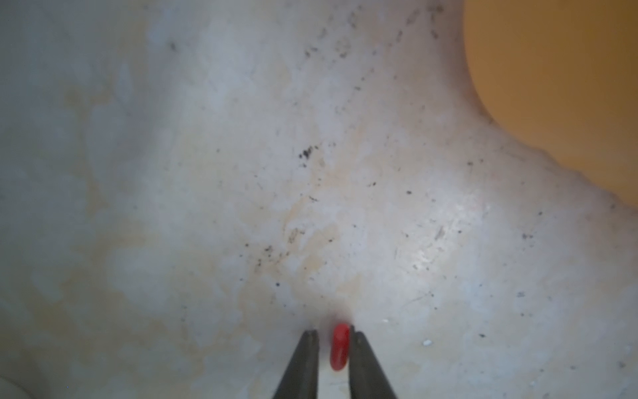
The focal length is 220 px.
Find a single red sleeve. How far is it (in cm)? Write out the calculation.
Position in the image: (340, 345)
Edge pixels: (338, 371), (342, 322)
Size in the image = sqrt((342 - 338)^2 + (371 - 322)^2) = 49 px
Real size ≈ 2.0 cm
Distance = focal length * real size / size in the image = 220 * 2.0 / 49 = 9.0 cm
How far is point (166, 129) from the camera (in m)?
0.073
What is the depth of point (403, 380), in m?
0.106
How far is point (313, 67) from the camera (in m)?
0.071
